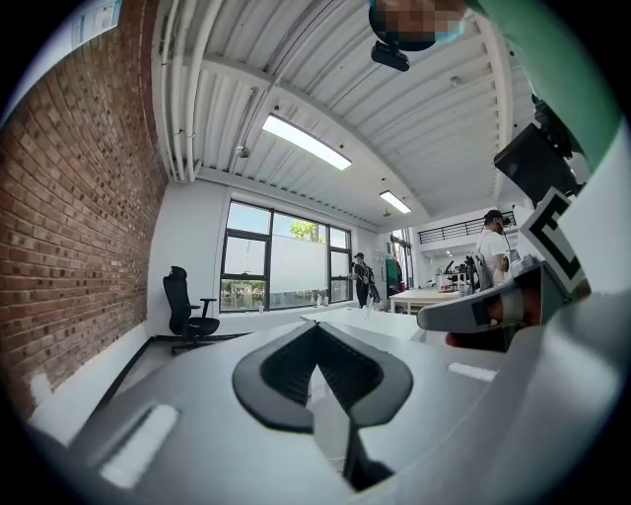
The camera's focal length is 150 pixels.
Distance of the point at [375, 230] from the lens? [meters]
4.90

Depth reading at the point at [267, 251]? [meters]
2.95

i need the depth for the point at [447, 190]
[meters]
2.56

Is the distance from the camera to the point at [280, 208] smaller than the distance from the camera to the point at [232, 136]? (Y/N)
N

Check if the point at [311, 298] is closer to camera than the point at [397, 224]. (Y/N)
Y

